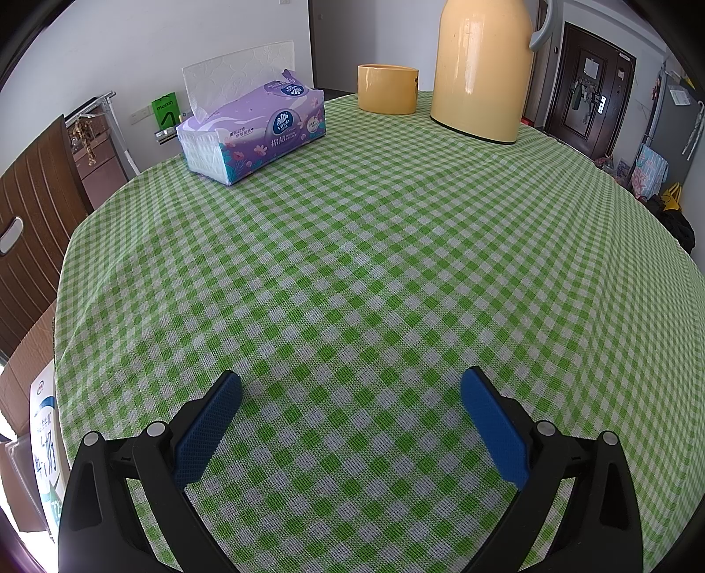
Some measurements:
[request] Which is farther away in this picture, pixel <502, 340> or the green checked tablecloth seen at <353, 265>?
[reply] The green checked tablecloth seen at <353, 265>.
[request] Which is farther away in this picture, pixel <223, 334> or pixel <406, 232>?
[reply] Pixel <406, 232>.
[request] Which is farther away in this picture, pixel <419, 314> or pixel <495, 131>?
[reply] Pixel <495, 131>.
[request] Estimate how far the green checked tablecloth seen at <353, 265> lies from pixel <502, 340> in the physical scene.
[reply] Approx. 86 millimeters.
